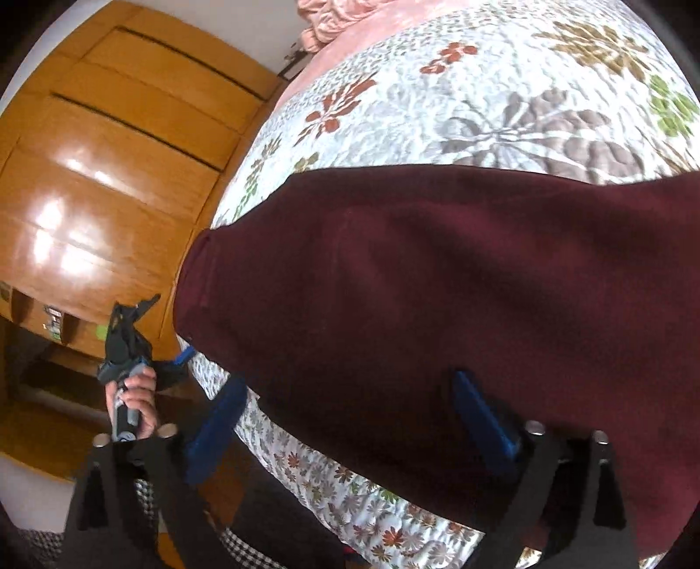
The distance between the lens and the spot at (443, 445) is 117 millimeters.
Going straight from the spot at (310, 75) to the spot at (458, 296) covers 851 millimeters.
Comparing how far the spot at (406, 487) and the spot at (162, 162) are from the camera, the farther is the spot at (162, 162).
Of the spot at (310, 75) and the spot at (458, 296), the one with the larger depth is the spot at (310, 75).
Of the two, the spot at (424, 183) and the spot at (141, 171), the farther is the spot at (141, 171).
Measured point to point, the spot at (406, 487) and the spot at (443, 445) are 33 millimeters apart.
